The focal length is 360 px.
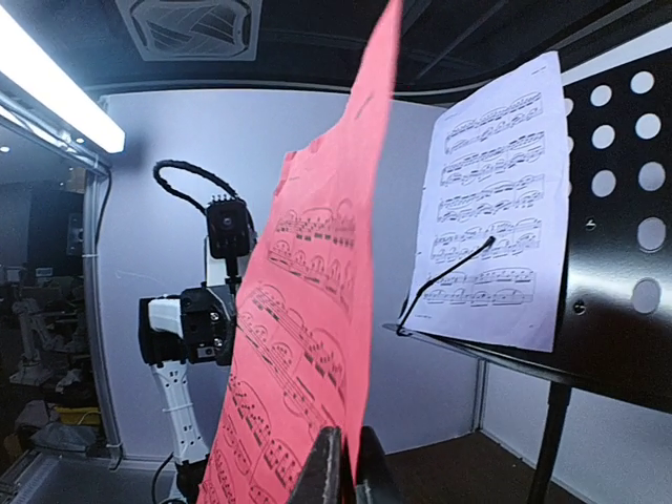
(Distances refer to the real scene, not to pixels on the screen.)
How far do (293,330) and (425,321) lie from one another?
26.9 cm

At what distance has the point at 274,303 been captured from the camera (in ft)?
0.51

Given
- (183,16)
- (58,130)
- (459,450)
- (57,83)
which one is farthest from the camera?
(183,16)

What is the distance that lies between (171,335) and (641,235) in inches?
26.40

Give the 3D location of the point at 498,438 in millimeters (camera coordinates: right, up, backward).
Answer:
(441, -530, -840)

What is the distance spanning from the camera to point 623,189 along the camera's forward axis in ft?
0.67

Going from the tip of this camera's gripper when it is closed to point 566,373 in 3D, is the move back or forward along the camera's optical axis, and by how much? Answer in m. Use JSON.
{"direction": "forward", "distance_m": 0.115}

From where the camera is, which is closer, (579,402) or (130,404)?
(579,402)

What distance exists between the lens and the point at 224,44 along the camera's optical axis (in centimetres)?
219.7

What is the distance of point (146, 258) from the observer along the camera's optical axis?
73.0 centimetres

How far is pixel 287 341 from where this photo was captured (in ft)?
0.44

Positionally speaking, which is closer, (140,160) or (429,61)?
(140,160)

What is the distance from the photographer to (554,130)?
275mm

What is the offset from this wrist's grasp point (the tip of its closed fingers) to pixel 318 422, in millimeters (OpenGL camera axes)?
(-9, 0, -12)

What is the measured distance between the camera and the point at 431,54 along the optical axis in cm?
295.7

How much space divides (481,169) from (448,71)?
341.5 centimetres

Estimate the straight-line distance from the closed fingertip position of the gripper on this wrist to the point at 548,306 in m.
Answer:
0.22

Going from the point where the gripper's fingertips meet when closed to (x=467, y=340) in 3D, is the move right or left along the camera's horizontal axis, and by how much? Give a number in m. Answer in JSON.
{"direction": "right", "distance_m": 0.117}

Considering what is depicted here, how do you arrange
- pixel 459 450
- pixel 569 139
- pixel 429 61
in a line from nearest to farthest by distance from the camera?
pixel 569 139 → pixel 459 450 → pixel 429 61

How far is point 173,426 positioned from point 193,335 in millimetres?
396

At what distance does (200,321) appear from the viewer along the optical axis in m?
0.28

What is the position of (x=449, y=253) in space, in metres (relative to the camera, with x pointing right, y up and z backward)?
(0.118, -0.004, -0.377)

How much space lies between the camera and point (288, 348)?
13.4 centimetres

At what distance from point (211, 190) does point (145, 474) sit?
27.74 inches

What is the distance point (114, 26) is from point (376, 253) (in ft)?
8.06

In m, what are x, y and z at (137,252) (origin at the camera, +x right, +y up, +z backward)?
(-0.466, -0.007, -0.724)

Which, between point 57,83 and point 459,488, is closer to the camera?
point 57,83
